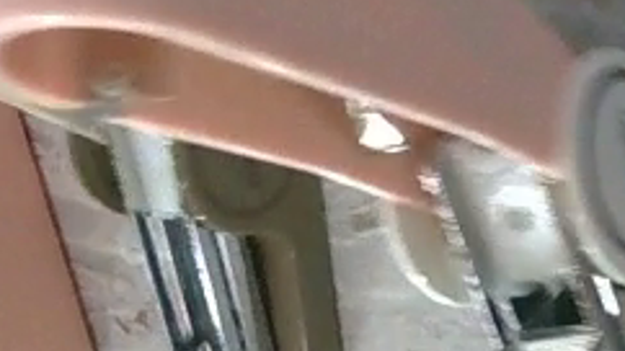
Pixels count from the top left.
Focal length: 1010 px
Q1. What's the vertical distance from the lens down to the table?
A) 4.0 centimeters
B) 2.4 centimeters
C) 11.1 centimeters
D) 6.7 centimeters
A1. C) 11.1 centimeters

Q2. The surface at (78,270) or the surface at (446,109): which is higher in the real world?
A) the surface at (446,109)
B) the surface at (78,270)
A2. A) the surface at (446,109)

